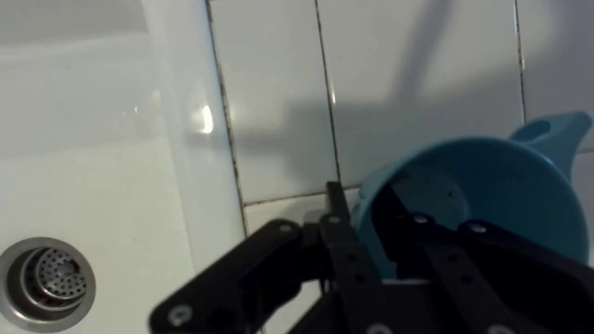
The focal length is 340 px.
**Question:** What's the camera depth reading for pixel 67,203?
A. 59.6 centimeters
B. 37.5 centimeters
**Answer:** B. 37.5 centimeters

**Question:** What's the camera depth reading for pixel 375,61?
A. 18.8 centimeters
B. 9.0 centimeters
C. 39.0 centimeters
**Answer:** A. 18.8 centimeters

**Question:** What's the camera depth reading for pixel 451,264?
A. 9.5 centimeters
B. 6.3 centimeters
**Answer:** A. 9.5 centimeters

**Question:** What's the camera depth reading for pixel 548,67?
A. 9.9 centimeters
B. 19.5 centimeters
**Answer:** B. 19.5 centimeters

**Question:** What's the camera depth reading for pixel 257,17?
A. 4.2 centimeters
B. 2.0 centimeters
C. 18.0 centimeters
D. 8.7 centimeters
**Answer:** C. 18.0 centimeters

